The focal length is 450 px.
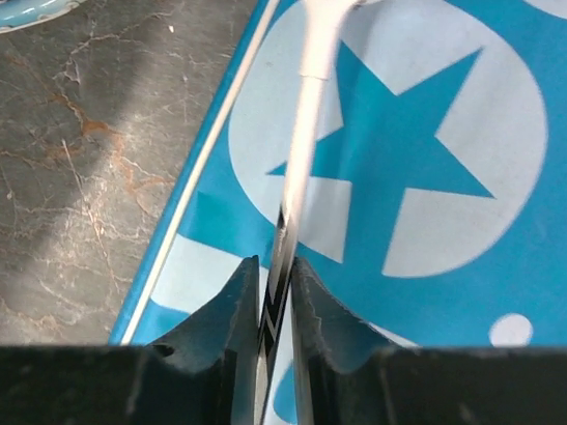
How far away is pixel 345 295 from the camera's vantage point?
6.37 inches

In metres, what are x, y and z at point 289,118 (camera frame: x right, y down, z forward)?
(0.002, -0.031, 0.149)

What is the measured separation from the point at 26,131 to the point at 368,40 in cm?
12.6

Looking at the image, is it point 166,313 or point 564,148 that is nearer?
point 564,148

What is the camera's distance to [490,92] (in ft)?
0.47

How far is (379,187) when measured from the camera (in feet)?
0.50

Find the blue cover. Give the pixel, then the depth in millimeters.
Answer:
(485, 172), 149 millimeters

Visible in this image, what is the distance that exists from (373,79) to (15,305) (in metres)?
0.17

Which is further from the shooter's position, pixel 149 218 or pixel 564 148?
pixel 149 218

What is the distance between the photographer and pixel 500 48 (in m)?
0.14

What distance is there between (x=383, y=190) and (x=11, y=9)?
0.448 feet

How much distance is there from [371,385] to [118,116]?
149mm

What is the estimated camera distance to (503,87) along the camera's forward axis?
14.2 centimetres

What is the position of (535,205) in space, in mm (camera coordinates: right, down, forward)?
(85, -2, 151)

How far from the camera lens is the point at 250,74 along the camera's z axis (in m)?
0.15

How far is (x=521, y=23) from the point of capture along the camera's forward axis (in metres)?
0.14

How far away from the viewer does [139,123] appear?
16.2 cm

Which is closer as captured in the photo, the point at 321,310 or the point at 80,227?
the point at 321,310
